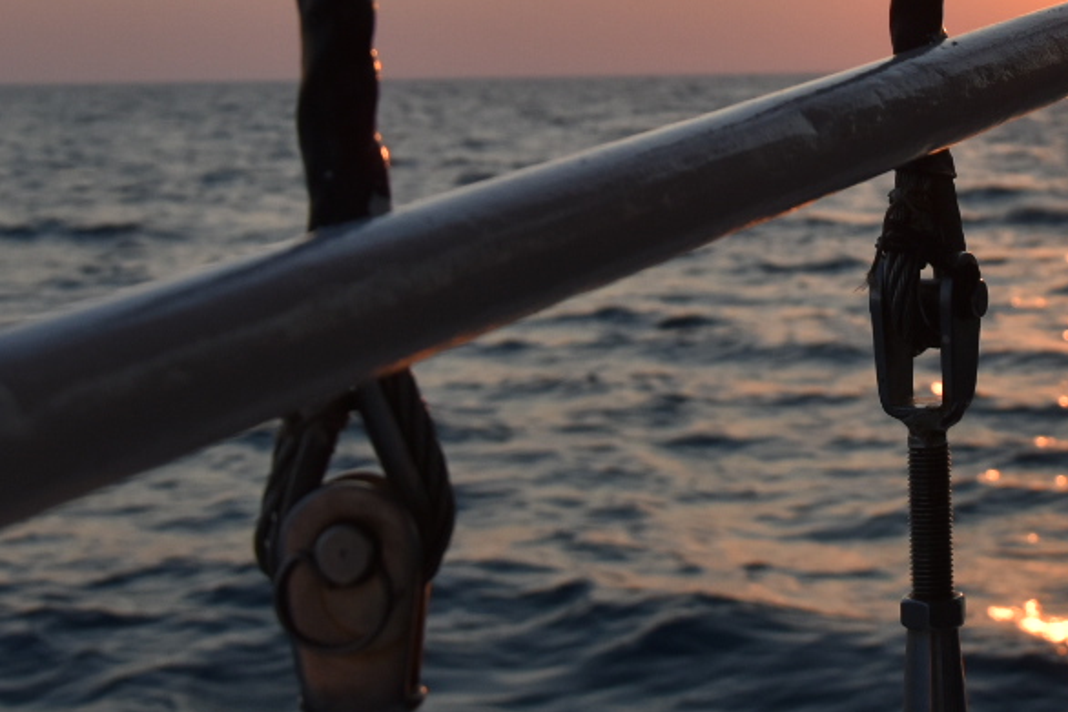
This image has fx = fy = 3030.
Point (175,406) and the rigging toggle located at (924,295) sit about 0.518 m from each other.
The camera is separated from point (175,406) by 0.810 m.
Judging by eye, the rigging toggle located at (924,295) is 1.278 m from the camera.
Point (405,284) is at a depth of 0.882 m.
Checking point (336,61) against point (22,454), the farther from the camera turns out to be point (336,61).
